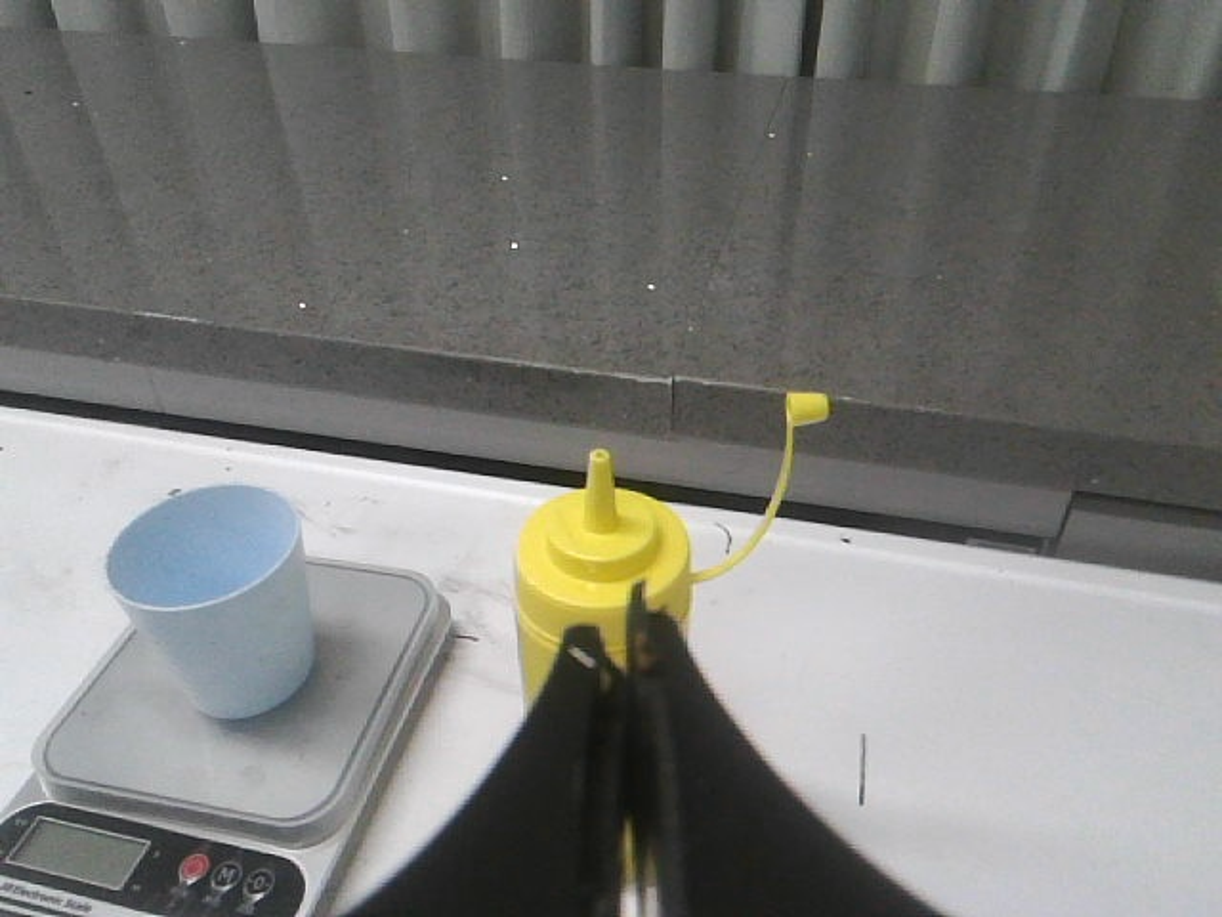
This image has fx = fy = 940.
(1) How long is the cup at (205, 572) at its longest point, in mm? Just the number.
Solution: 98
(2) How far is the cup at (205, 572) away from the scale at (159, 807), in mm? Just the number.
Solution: 96
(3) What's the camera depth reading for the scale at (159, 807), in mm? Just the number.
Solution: 387
